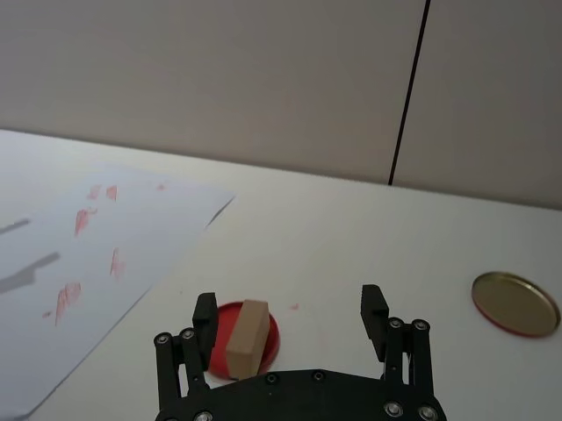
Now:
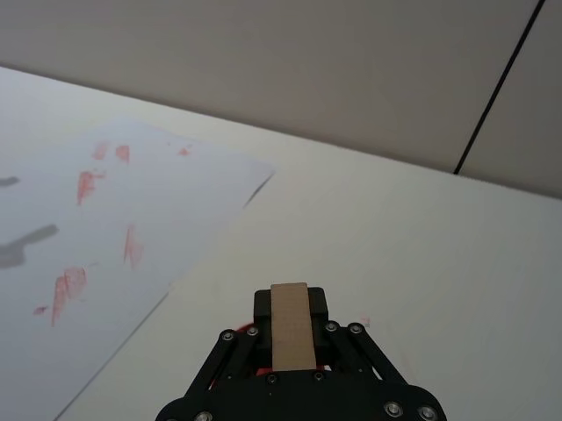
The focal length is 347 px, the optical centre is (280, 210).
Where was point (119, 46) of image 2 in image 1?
[107, 107]
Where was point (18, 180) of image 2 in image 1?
[29, 221]
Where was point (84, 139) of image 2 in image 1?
[81, 184]
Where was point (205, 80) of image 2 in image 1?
[177, 127]
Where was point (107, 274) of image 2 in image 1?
[97, 285]
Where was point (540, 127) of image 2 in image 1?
[442, 141]
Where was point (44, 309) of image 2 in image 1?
[49, 313]
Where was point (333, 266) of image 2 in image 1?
[274, 266]
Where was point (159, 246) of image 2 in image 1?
[138, 261]
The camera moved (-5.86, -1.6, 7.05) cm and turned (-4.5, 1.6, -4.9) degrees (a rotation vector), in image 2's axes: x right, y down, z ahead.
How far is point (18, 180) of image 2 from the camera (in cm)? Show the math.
Match in image 1: (29, 221)
Lens distortion: small
With the camera's turn undone = (29, 221) rotated by (4.5, -1.6, 4.9) degrees = (14, 171)
Disparity in y = 171 - 180 = -9 px, too small to triangulate
Depth: about 30.8 cm
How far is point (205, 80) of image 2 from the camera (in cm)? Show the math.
Match in image 1: (177, 127)
Lens distortion: small
With the camera's turn undone = (177, 127) rotated by (4.5, -1.6, 4.9) degrees = (173, 87)
Disparity in x = 173 - 205 = -32 px
Pixels from centre = 173 - 280 = -107 px
Depth = (focal length * move right - pixels from centre * move ahead) / disparity = (347 * (-5.86) - (-107) * 7.05) / (-32) = (-2033.42 - (-754.35)) / (-32) = -1279.07 / (-32) = 40.0 cm
